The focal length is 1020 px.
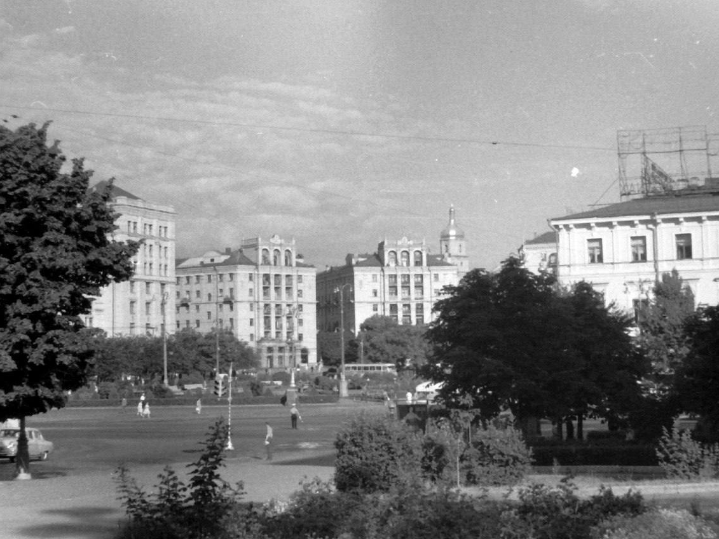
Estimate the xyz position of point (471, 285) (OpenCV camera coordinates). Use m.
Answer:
(3.00, 0.42, 27.19)

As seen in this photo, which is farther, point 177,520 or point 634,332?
point 634,332

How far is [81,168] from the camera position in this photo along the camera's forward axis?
26207mm

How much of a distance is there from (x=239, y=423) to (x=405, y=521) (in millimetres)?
44947

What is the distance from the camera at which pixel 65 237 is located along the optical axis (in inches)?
994

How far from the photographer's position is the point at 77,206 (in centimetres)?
2580

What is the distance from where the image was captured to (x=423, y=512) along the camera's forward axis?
11233 mm

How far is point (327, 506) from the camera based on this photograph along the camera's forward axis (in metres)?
12.6

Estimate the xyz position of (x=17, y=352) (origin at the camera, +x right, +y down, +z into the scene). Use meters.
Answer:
(-8.33, 2.02, 24.88)

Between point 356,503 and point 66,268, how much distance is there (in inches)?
575

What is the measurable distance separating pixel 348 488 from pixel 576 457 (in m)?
7.92

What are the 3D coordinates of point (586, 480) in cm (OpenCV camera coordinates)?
(470, 437, 2099)

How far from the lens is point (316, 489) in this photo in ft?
49.0

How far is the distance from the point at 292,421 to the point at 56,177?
2630 centimetres

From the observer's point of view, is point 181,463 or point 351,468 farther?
point 181,463

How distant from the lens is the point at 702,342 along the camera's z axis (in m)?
23.4

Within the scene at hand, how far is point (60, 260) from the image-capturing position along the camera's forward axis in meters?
24.8

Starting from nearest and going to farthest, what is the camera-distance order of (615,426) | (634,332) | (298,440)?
(615,426), (298,440), (634,332)

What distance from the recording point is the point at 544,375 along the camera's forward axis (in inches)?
1009

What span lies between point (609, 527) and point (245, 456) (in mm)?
24518

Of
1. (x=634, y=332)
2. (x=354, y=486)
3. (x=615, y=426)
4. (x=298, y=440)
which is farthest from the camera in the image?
(x=634, y=332)

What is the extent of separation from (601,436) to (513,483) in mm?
11142

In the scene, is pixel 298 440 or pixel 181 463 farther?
pixel 298 440
